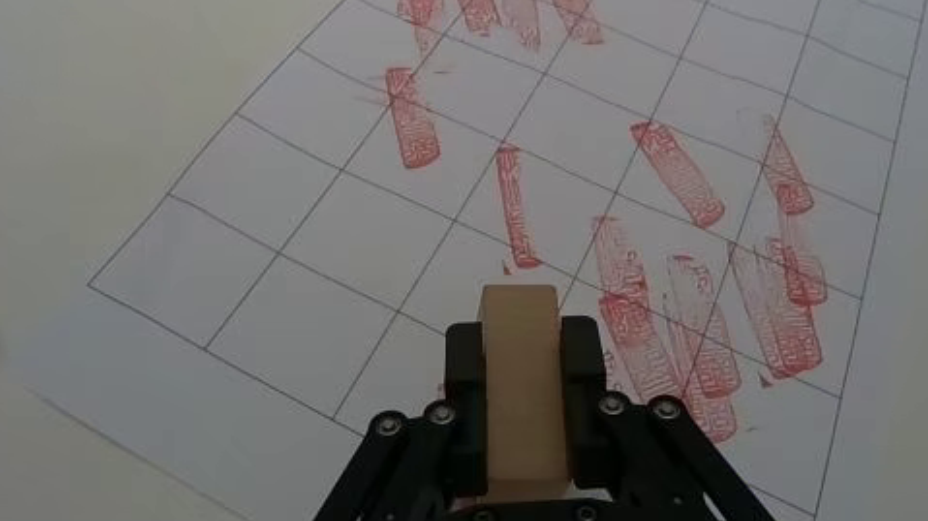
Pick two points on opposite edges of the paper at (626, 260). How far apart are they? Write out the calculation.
Actual size: about 20.2 cm
Edge pixels: (226, 122), (853, 339)
Apparent size = sqrt((853 - 226)^2 + (339 - 122)^2) = 663 px
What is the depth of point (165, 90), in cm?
25.1
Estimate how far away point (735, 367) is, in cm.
21.1
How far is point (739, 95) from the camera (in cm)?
26.2
